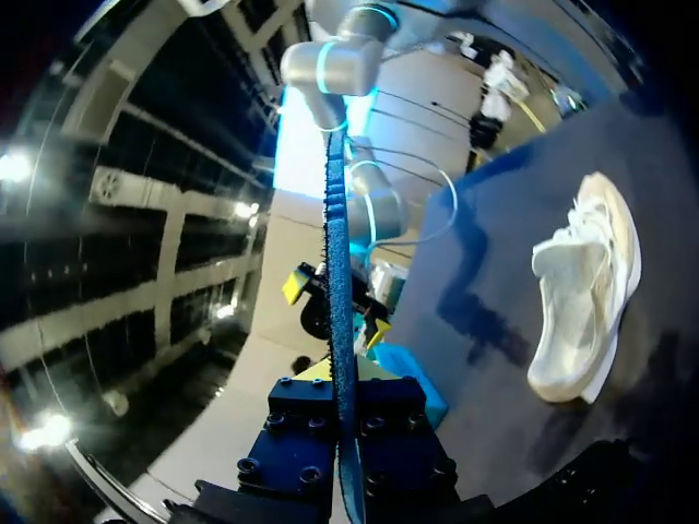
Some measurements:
**Question:** Does the point at 351,454 appear closer to the camera than the point at 265,300 in this picture? (Y/N)
**Answer:** Y

**Question:** Depth to the point at 194,153, please. Round it. Don't use digits.
**Answer:** three hundred twenty-seven centimetres

**Question:** the depth at the point at 282,374? Round it. Don't use digits.
**Answer:** two hundred forty-six centimetres

**Question:** How far is it from the point at 282,374 over to the point at 194,153? Round it. Don't use digits.
**Answer:** four hundred ten centimetres

**Question:** Can you tell me which is farther away, the point at 528,157 or the point at 421,182?
**Answer:** the point at 421,182

